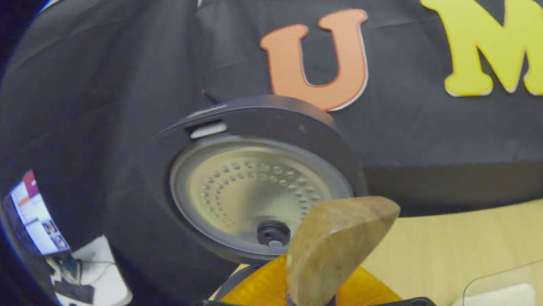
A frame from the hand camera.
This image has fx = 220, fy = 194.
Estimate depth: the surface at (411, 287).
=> Roughly 0.278 meters from the viewpoint.
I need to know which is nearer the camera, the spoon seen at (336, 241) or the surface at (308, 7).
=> The spoon seen at (336, 241).
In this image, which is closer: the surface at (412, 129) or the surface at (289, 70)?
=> That would be the surface at (412, 129).
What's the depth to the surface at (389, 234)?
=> I'd estimate 0.451 meters.
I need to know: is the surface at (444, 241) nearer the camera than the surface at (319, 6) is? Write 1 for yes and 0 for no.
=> 1
